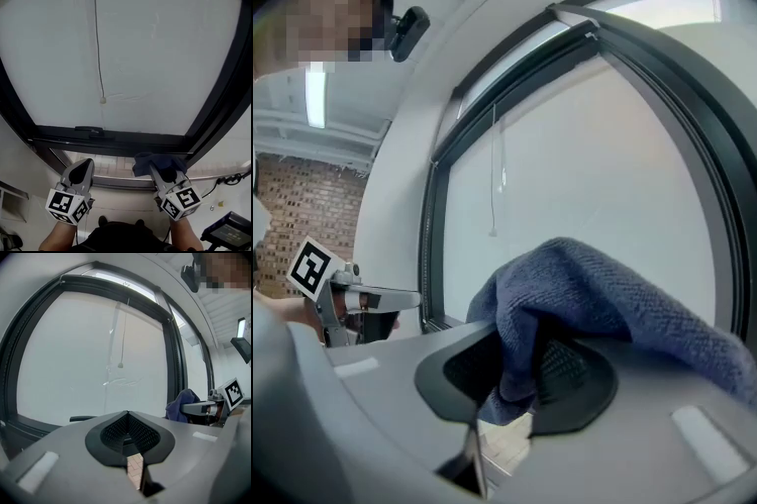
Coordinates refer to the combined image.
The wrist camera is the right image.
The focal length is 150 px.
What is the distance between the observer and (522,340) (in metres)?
0.077

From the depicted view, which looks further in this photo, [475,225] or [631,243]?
[475,225]

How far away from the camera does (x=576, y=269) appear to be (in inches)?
2.76

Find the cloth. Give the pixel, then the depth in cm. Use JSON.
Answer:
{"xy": [600, 306], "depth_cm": 6.5}

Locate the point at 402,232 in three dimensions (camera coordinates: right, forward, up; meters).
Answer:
(-0.461, 0.624, 0.087)

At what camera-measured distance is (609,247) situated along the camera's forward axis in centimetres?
21.4

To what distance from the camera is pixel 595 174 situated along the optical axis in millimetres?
235

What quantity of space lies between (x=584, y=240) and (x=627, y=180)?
12.9cm

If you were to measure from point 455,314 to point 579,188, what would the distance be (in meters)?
0.569

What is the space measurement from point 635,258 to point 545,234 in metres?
0.172

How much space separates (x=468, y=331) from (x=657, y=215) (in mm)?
276

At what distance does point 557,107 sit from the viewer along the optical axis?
0.298 m

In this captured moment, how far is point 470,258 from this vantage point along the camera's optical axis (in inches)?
19.53

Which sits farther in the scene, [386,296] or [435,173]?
[435,173]

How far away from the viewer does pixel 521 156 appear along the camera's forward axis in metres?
0.376

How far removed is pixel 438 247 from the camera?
0.647m

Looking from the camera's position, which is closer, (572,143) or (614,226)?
(614,226)

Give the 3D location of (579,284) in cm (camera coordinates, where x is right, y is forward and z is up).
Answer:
(3.7, 7.0, -1.6)
